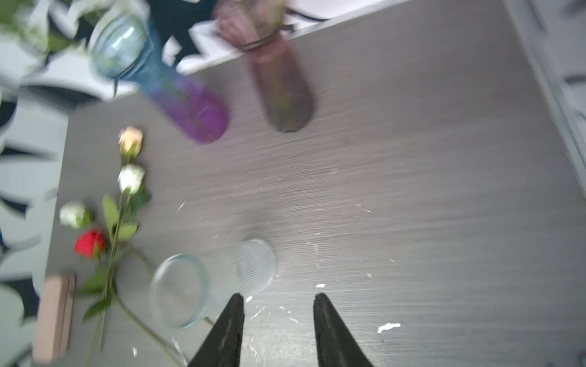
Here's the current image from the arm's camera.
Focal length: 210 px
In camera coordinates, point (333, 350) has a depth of 6.3 centimeters.
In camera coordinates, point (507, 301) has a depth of 28.4 centimeters.
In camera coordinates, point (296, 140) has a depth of 41.8 centimeters.
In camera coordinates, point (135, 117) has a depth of 56.5 centimeters.
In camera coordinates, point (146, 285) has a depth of 45.2 centimeters.
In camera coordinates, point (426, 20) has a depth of 39.3 centimeters.
